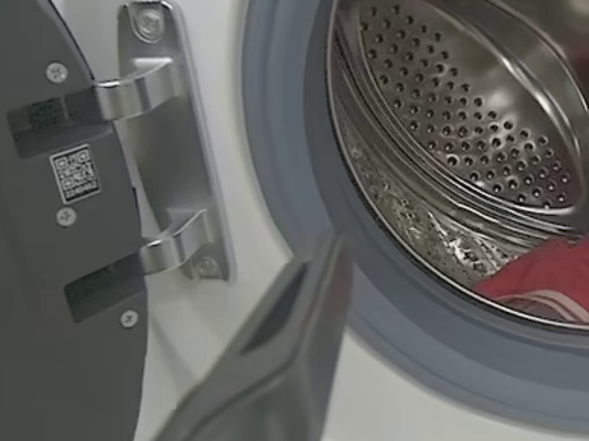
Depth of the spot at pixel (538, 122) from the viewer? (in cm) 70.7cm
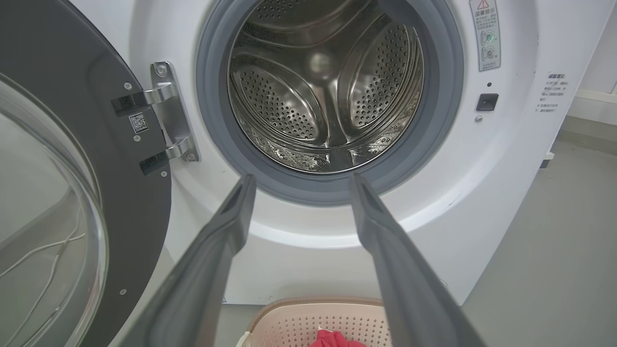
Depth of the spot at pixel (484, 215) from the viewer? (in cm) 37.0cm
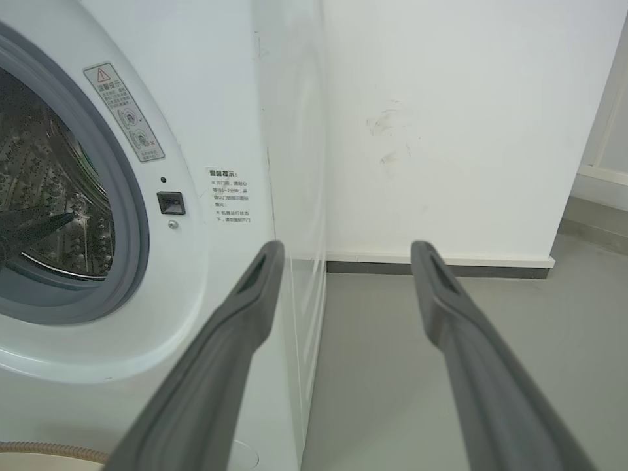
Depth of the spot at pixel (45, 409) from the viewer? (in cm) 48.6cm
